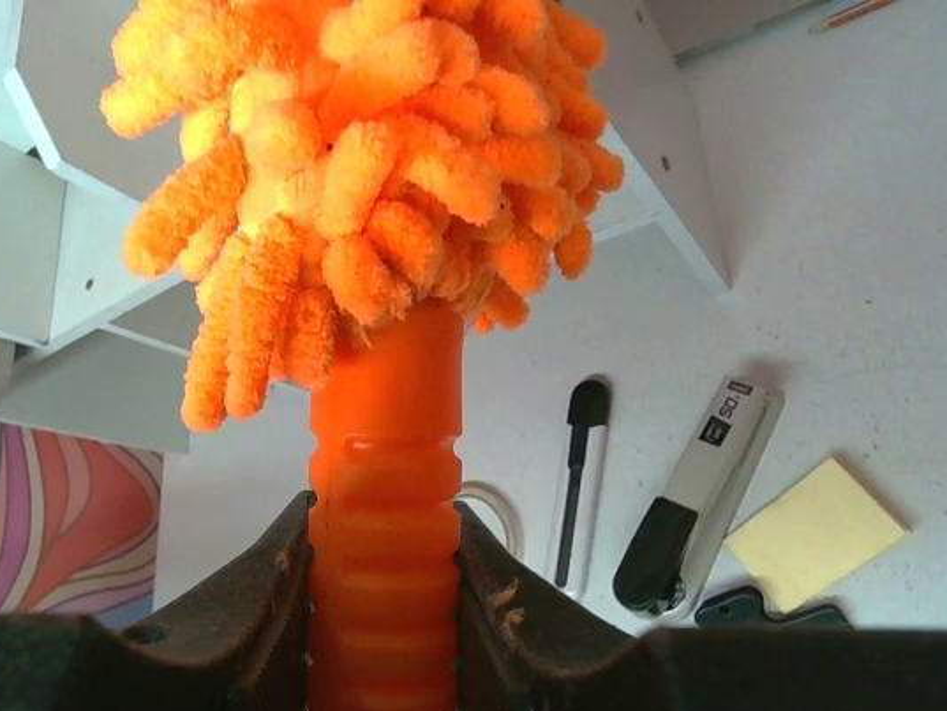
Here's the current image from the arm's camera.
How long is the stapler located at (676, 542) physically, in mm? I'd guess 144 millimeters.
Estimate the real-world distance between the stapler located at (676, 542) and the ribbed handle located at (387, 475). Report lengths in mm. Best guess: 320 millimeters.
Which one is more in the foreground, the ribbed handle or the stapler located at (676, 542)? The closer one is the ribbed handle.
